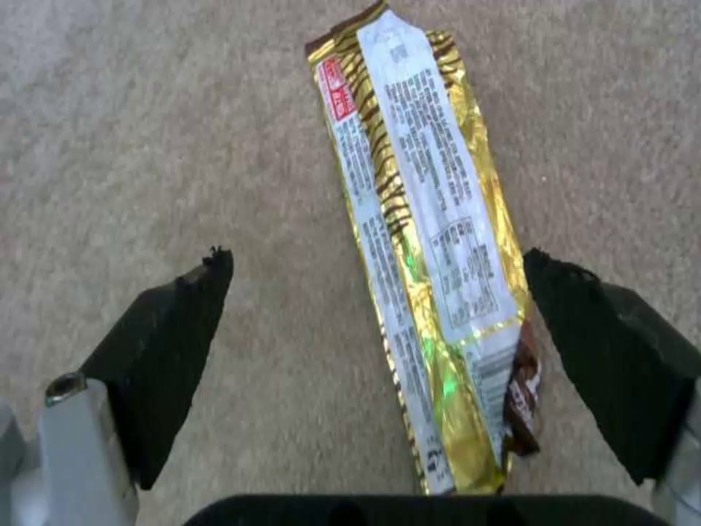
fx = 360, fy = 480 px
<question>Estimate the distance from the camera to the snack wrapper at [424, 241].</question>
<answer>~0.167 metres</answer>
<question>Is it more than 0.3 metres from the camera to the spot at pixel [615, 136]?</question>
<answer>no</answer>
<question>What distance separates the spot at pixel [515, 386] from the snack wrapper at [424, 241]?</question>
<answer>~0.061 metres</answer>
